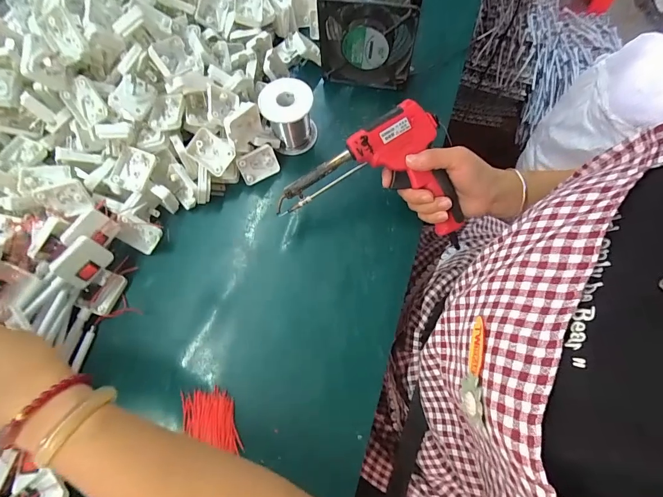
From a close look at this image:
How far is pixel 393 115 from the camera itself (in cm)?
36.8

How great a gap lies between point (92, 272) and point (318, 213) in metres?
0.26

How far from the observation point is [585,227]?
0.699ft

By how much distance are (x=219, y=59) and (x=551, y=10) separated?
903 mm

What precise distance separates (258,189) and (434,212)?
0.22 meters

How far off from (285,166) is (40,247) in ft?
0.92

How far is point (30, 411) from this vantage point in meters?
0.24

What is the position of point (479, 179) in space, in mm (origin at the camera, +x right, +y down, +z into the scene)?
(156, -73, 375)

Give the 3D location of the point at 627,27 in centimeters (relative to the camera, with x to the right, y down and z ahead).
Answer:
(117.9, -87.9, 141.5)

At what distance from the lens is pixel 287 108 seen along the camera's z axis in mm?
422

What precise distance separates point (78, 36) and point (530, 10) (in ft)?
3.32

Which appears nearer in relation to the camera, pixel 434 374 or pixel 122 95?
pixel 434 374

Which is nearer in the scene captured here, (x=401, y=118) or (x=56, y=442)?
(x=56, y=442)

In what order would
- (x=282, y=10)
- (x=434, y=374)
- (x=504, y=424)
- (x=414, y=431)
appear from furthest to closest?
(x=282, y=10) > (x=414, y=431) > (x=434, y=374) > (x=504, y=424)

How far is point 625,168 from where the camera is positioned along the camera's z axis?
0.23 metres

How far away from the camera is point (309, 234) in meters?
0.45

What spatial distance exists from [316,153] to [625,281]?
14.65 inches

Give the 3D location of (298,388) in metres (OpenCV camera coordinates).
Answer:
(-0.034, 0.146, 0.372)

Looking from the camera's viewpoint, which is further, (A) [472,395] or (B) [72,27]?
(B) [72,27]

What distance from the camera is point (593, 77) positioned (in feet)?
1.98

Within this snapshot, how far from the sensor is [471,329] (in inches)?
10.06

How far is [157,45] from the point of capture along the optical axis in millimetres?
405

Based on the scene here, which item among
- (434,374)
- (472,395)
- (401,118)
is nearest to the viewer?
(472,395)
